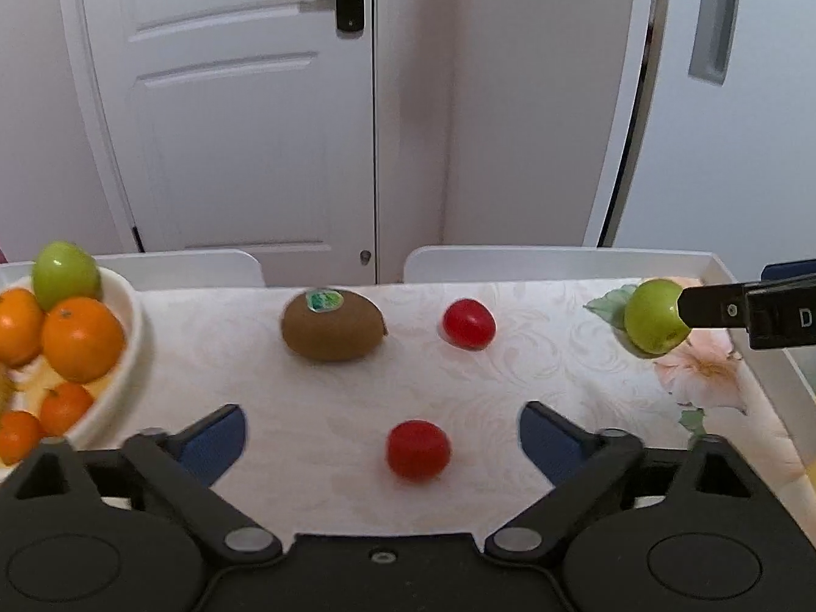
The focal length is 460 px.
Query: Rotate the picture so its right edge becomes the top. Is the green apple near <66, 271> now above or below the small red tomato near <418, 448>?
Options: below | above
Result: below
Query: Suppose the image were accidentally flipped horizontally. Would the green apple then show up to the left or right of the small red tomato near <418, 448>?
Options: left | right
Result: right
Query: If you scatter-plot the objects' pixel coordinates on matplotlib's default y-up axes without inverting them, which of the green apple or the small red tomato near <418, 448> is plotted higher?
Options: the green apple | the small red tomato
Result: the small red tomato
